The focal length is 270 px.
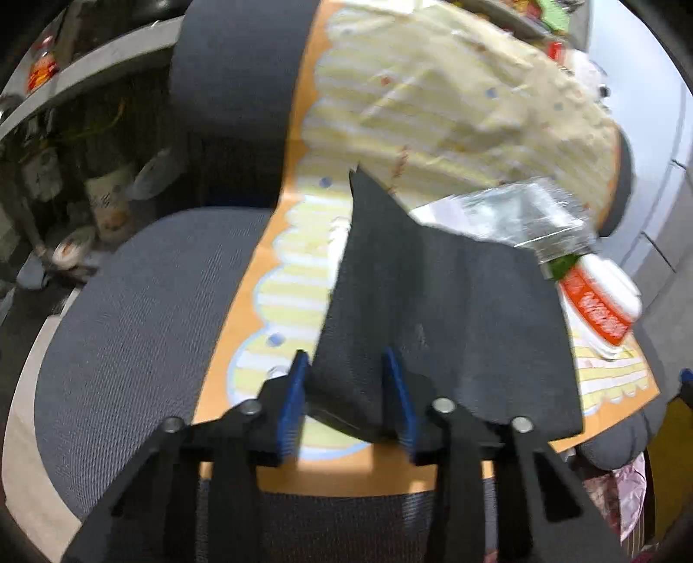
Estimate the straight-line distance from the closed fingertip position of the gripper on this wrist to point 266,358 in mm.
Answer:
54

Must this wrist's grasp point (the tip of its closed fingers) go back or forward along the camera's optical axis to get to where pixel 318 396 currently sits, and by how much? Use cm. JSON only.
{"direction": "back", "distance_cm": 2.4}

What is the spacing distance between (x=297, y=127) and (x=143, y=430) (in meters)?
0.326

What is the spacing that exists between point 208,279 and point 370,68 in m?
0.288

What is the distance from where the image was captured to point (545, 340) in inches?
6.13

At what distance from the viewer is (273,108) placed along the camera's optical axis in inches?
9.77

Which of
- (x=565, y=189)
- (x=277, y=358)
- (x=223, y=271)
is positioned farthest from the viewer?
(x=565, y=189)

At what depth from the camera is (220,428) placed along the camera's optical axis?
0.065 m

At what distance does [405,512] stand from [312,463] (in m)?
0.056

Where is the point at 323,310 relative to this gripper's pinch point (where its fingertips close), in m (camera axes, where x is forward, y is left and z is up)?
(0.063, 0.016, 0.022)

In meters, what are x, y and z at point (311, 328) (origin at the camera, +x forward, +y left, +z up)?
(0.178, 0.023, -0.025)

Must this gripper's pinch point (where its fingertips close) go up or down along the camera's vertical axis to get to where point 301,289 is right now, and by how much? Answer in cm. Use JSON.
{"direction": "up", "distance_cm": 3.7}

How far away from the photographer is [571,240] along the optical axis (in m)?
0.228

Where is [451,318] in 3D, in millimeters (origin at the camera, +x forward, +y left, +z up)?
(155, -65, -16)

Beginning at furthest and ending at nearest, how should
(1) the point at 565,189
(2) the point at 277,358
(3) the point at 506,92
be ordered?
(1) the point at 565,189 → (3) the point at 506,92 → (2) the point at 277,358

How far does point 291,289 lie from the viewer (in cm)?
20.3

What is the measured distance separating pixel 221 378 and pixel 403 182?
0.313 metres

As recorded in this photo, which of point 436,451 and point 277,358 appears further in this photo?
point 277,358

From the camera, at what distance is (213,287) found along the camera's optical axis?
18.8cm

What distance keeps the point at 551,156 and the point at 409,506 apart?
0.453 meters

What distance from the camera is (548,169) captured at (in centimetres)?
28.6

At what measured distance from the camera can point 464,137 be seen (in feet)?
0.912

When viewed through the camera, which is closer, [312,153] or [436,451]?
[436,451]

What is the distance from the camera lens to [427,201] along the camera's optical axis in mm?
348

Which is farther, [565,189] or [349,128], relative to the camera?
[565,189]

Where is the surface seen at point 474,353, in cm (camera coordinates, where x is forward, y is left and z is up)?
(14.6, -7.8, -3.7)

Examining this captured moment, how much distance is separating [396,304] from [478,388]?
6.9 centimetres
